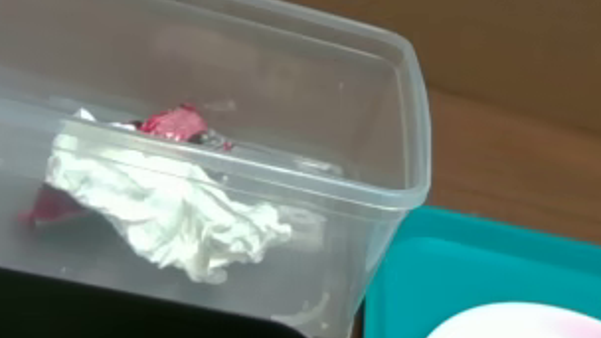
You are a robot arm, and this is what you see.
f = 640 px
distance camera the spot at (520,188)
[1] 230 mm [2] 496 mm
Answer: [2]
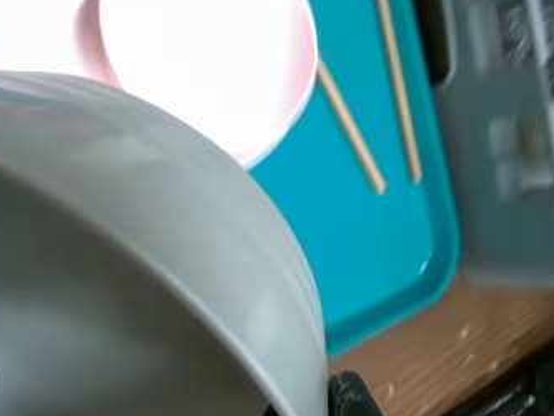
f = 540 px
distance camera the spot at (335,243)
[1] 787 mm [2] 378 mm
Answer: [2]
